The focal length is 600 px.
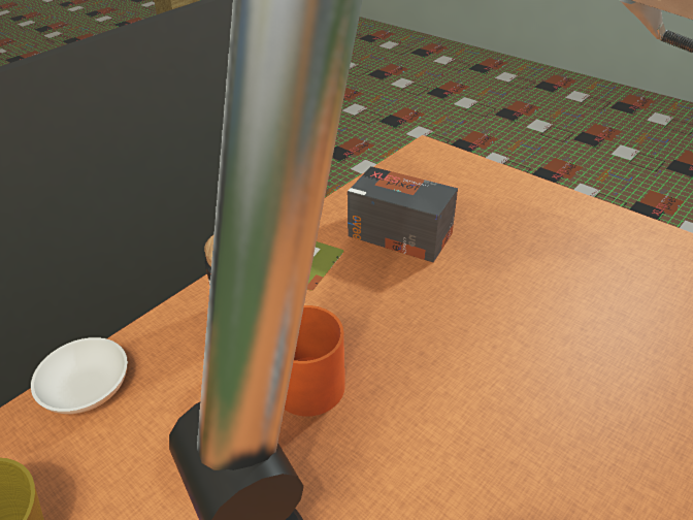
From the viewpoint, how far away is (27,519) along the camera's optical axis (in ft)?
1.393

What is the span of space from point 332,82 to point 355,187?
52.5cm

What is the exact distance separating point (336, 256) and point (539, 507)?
375 mm

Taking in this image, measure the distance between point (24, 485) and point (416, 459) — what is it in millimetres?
331

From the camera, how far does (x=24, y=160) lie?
2.563 ft

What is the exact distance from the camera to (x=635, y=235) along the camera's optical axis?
791mm

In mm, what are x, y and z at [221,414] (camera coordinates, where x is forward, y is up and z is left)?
(325, -85, 69)

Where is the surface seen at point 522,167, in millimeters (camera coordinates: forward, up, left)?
(2149, 326, -619)

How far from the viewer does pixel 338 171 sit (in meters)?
2.151

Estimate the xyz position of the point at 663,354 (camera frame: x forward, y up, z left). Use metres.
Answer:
(0.639, -0.098, -0.328)

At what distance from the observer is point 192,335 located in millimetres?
664

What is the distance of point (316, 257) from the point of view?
0.765 metres

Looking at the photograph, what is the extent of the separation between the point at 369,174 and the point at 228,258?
0.524m

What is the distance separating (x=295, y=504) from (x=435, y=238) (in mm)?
418

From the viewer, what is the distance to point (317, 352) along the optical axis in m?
0.626

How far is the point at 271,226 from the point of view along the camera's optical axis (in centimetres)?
25.9

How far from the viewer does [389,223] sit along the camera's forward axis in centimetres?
75.1

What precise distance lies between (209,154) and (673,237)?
0.716m
